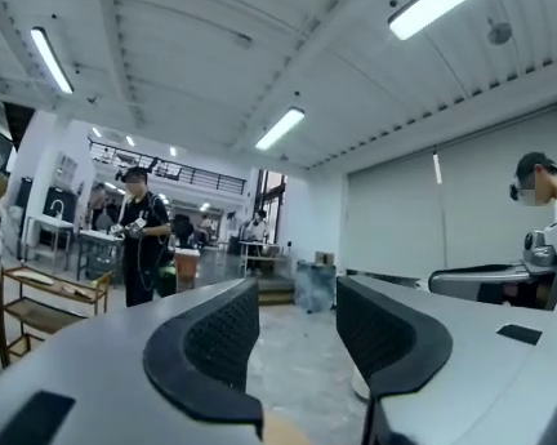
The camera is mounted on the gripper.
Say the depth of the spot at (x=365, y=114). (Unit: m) ~2.16 m
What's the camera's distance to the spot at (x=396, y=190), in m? ~2.68 m
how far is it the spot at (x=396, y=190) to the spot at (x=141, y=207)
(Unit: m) ~3.26 m
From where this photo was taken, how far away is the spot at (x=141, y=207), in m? ~1.58 m
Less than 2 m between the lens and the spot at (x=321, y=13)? yes
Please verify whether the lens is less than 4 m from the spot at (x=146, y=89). yes
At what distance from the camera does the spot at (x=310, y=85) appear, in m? ~1.81 m
